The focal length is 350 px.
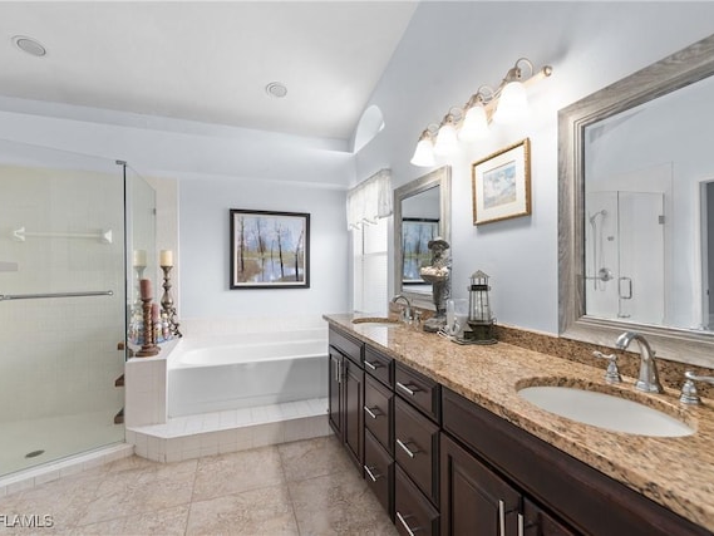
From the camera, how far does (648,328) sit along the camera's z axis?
3.34 ft

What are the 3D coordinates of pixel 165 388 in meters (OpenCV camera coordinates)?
(-1.37, 0.87, 2.55)

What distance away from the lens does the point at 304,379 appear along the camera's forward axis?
2.94m

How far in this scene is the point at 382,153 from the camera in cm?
296

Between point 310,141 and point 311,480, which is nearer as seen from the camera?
point 311,480

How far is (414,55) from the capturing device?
8.01 ft

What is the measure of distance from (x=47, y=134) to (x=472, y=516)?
4060 millimetres

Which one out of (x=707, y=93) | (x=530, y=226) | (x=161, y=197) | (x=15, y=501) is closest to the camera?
(x=707, y=93)

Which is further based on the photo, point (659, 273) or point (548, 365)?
point (548, 365)

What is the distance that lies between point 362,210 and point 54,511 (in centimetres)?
280

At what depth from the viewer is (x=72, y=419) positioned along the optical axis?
104 inches

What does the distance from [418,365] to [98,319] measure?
2708 millimetres

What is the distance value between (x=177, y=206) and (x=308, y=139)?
1.54m

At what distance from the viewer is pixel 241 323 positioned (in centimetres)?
371

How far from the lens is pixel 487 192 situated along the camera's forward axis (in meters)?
1.71

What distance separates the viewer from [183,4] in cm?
228

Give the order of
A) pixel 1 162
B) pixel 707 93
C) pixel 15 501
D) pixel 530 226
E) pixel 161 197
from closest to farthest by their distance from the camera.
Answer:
1. pixel 707 93
2. pixel 530 226
3. pixel 15 501
4. pixel 1 162
5. pixel 161 197

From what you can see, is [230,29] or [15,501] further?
[230,29]

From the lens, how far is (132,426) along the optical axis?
249 centimetres

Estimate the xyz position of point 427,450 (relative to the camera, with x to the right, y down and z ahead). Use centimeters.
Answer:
(25, 65, 124)

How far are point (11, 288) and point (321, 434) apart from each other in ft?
8.05

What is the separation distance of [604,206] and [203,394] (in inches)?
111

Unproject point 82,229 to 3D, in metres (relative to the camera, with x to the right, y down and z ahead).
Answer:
(-2.11, -0.30, 2.75)
